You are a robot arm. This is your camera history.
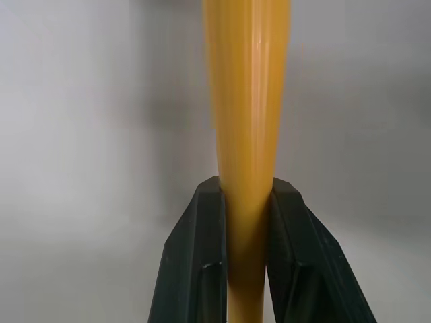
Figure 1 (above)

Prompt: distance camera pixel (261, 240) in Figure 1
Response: Approximately 7.6 cm.

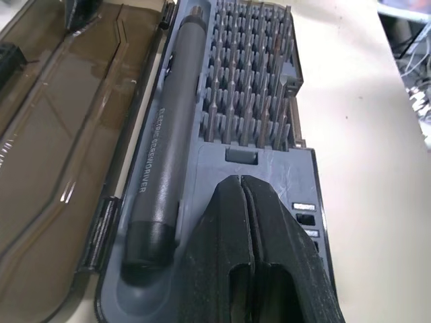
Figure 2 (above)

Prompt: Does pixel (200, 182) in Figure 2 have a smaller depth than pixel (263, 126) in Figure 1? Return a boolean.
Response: False

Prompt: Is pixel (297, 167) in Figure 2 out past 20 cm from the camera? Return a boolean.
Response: False

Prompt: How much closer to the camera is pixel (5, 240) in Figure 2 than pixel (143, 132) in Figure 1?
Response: 3.0 cm.

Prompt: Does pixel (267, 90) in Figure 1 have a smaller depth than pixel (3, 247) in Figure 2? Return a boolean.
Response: True

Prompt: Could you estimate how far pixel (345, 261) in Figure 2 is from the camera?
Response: Approximately 11.4 cm.

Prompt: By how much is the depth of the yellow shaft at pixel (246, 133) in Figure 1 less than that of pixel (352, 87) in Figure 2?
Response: 11.1 cm.

